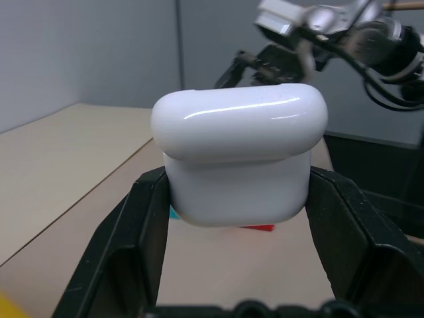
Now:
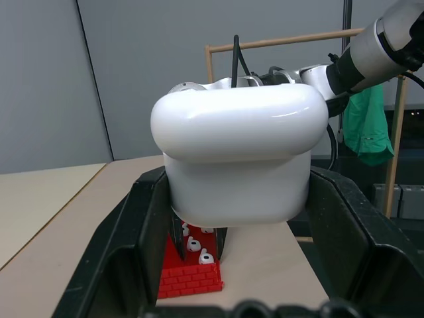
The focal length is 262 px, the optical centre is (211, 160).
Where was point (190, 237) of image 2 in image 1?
hidden
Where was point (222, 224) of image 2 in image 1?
moved
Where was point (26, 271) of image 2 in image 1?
[117, 185]
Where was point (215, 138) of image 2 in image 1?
moved
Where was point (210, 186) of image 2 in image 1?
moved
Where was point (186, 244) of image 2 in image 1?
hidden
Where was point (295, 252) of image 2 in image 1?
hidden
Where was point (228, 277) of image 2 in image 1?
[277, 224]
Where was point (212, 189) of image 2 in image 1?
moved
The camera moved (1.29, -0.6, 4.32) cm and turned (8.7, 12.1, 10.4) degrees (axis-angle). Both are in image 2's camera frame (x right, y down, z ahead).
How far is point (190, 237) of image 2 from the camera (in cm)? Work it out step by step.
Same point in image 1: hidden, so can't triangulate
Depth by eye ~ 32.6 cm
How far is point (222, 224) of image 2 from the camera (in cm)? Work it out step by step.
Same point in image 1: it moved, so can't triangulate
Depth by eye ~ 9.2 cm
